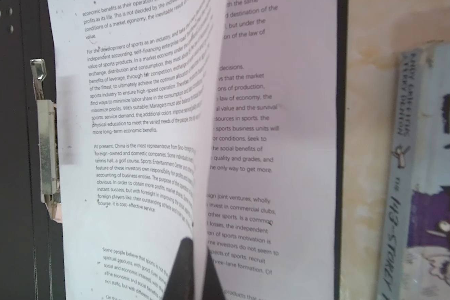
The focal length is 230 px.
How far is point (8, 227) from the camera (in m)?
0.226
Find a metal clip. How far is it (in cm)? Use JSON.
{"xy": [47, 114], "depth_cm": 17.5}
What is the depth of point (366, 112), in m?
0.132
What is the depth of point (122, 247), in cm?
18.6
